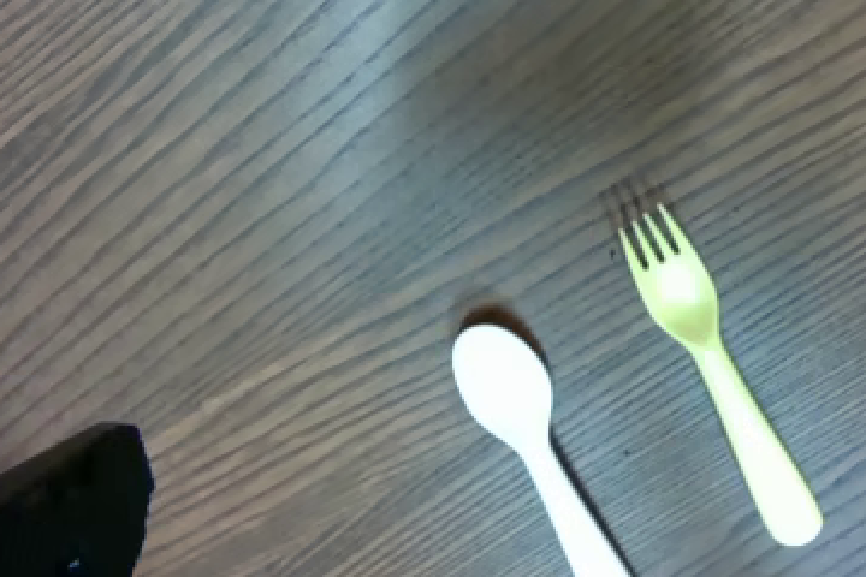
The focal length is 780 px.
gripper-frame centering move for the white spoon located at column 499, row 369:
Left by 0.1 inches, then down by 4.4 inches.
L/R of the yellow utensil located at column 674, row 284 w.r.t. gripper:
Right.
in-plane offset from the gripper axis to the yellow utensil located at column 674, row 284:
Right by 2.4 inches, then down by 3.1 inches.
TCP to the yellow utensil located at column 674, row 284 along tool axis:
6.7 inches.
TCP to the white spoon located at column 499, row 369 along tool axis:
6.5 inches.
